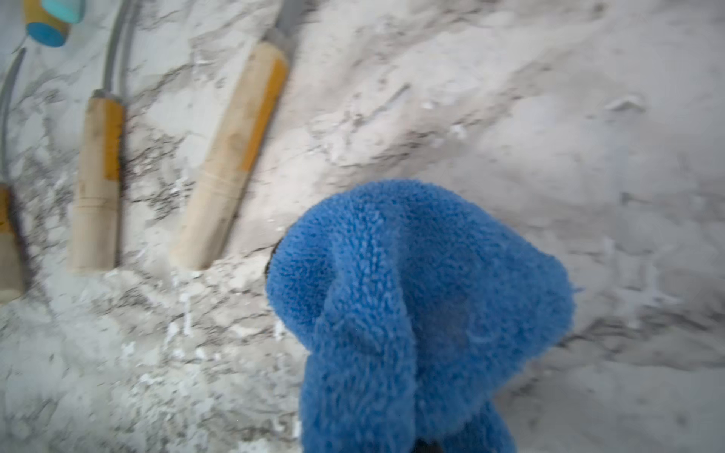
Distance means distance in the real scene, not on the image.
Estimate the distance that separates the point at (202, 316) and the point at (661, 339). No need to be exact. Roughly 219 mm
whats closer to the camera the point at (661, 339) or the point at (226, 20) The point at (661, 339)
How far apart are the point at (226, 20) and the point at (389, 93) in real space, point to point? No need to be exact. Roughly 145 mm
I need to know if the point at (582, 391) is closer than 60 mm to the camera. True or false? False
How far does the camera sit from the point at (204, 34)? No need to be exact. Roughly 191 mm
Which one's further back, the point at (389, 93) or the point at (202, 316)? The point at (202, 316)
